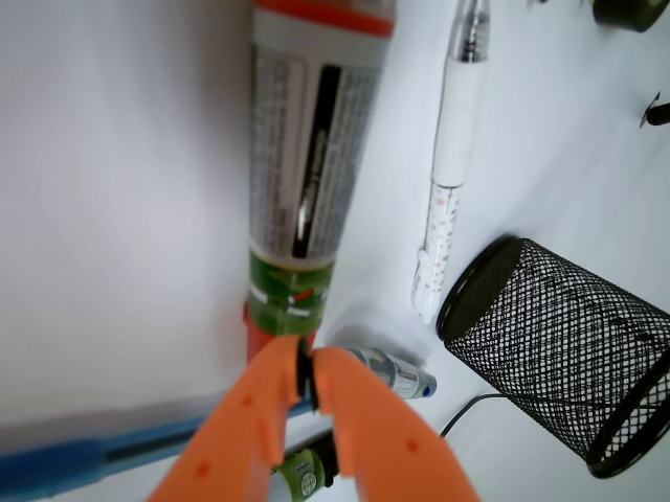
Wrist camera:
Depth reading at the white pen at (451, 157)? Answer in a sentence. In camera coordinates, the white pen at (451, 157) has a depth of 11.1 cm.
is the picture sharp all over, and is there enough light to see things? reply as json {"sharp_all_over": false, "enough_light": true}
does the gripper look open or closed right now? closed, or nearly so
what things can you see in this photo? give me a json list ["large white and green tube with a dark label", "white pen", "black mesh holder", "blue pen-like object", "small grey tube with a blue end", "green and black object", "black cable", "orange gripper fingers"]
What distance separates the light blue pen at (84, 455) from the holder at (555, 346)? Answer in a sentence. The distance from the light blue pen at (84, 455) to the holder at (555, 346) is 19.6 cm.
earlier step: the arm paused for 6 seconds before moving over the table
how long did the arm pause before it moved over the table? 6 seconds
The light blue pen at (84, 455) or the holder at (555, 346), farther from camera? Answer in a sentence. Of the light blue pen at (84, 455) and the holder at (555, 346), the camera is farther from the holder.
